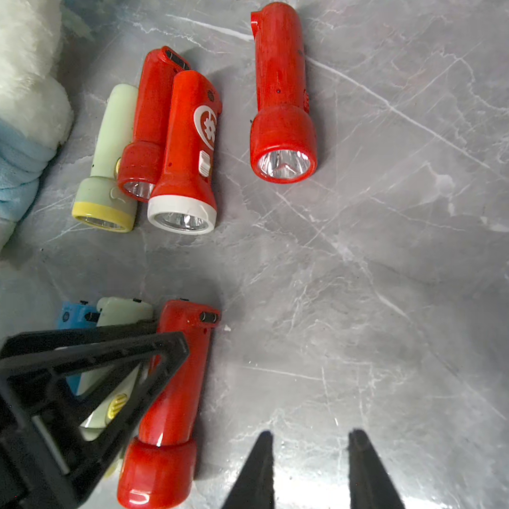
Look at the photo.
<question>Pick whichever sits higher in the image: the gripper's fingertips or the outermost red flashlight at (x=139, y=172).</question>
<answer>The outermost red flashlight at (x=139, y=172)</answer>
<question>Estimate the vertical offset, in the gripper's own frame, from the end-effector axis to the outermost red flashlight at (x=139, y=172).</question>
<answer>4.1 centimeters up</answer>
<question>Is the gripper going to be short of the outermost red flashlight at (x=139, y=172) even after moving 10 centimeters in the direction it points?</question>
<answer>Yes</answer>
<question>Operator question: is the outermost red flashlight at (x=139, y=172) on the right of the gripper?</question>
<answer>No</answer>
